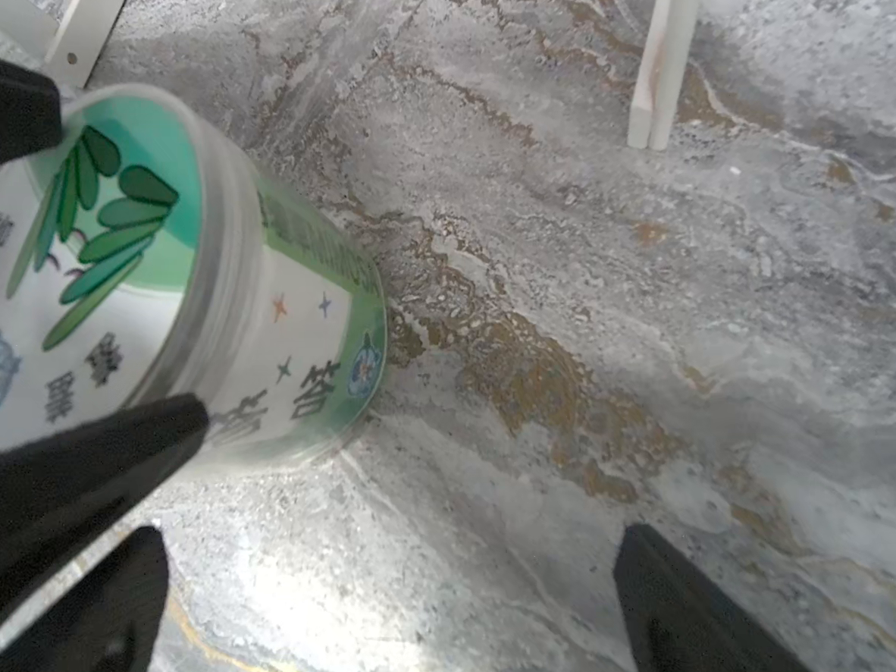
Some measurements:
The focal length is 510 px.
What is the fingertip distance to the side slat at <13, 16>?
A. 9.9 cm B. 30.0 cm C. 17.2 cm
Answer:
B. 30.0 cm
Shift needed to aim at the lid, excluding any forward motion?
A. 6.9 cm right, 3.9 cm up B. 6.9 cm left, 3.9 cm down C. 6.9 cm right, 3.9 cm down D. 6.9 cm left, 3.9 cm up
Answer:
D. 6.9 cm left, 3.9 cm up
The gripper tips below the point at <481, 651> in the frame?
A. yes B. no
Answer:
B. no
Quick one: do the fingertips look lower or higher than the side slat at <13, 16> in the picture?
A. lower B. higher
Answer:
A. lower
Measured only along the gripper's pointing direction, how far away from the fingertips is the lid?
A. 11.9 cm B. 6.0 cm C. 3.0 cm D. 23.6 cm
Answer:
C. 3.0 cm
